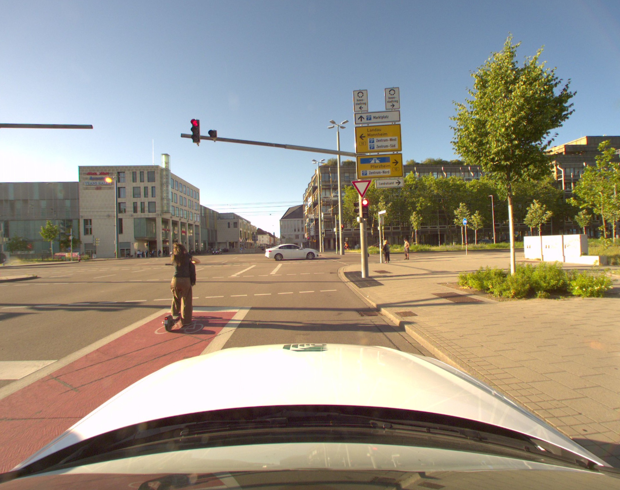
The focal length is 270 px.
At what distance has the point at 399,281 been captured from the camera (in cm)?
970

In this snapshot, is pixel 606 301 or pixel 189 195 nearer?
pixel 606 301

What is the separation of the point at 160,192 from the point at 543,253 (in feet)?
223

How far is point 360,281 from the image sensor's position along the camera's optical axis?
10.3m

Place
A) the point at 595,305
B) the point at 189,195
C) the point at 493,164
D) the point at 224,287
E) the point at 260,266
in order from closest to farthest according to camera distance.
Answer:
the point at 595,305, the point at 493,164, the point at 224,287, the point at 260,266, the point at 189,195

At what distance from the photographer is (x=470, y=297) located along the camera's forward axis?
257 inches

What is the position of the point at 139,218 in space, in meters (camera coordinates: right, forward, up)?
(-39.15, 60.02, 5.98)

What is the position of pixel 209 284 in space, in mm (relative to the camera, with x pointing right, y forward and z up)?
(-3799, 10021, -1475)

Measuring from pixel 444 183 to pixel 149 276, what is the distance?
6110cm

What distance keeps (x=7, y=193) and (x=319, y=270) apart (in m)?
80.5

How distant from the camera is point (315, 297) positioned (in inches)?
298

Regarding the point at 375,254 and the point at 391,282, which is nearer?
the point at 391,282

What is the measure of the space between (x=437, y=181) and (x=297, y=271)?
5397cm

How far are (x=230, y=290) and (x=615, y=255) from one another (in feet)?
64.1

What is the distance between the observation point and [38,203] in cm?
5768

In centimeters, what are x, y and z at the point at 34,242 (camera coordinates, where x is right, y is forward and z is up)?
(-6132, 5749, 47)

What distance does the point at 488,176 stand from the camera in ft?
25.1

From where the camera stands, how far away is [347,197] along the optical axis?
5638 centimetres

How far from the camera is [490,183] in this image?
7690 millimetres

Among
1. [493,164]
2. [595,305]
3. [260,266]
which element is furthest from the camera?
[260,266]

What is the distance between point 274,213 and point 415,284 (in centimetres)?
2975

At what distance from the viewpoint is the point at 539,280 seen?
21.8ft

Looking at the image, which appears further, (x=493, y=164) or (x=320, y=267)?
(x=320, y=267)
